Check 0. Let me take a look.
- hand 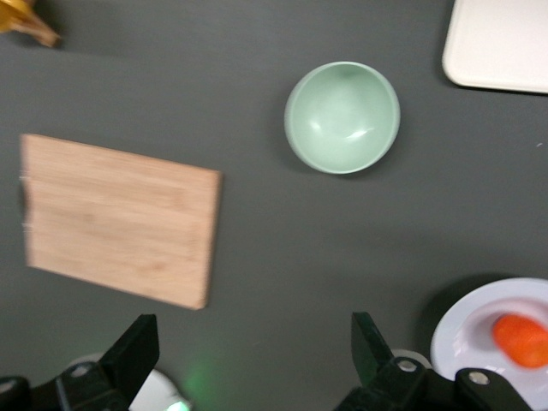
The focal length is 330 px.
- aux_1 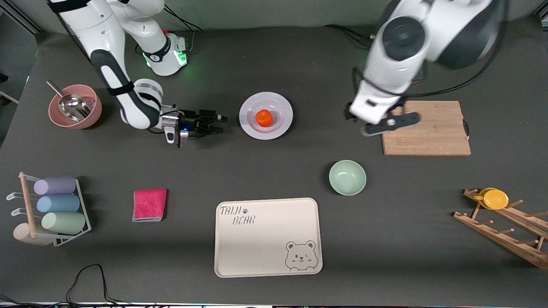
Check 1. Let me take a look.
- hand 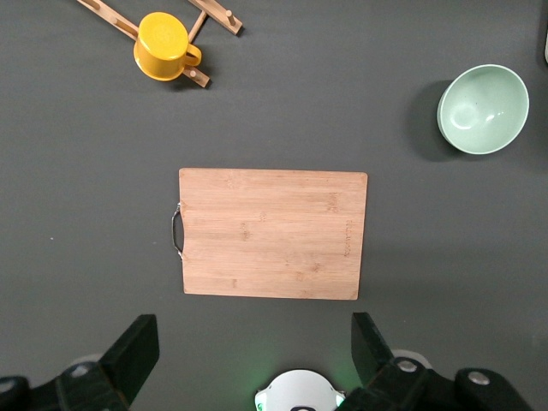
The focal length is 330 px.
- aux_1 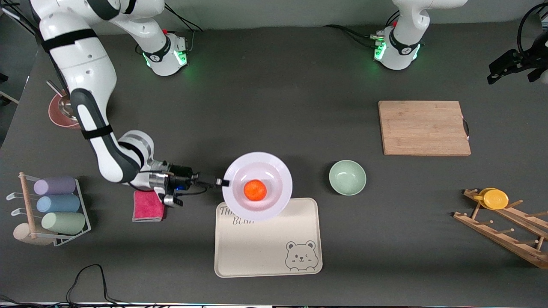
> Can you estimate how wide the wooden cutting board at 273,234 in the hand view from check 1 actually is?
0.328 meters
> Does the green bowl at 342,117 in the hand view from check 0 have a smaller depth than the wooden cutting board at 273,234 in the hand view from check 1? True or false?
true
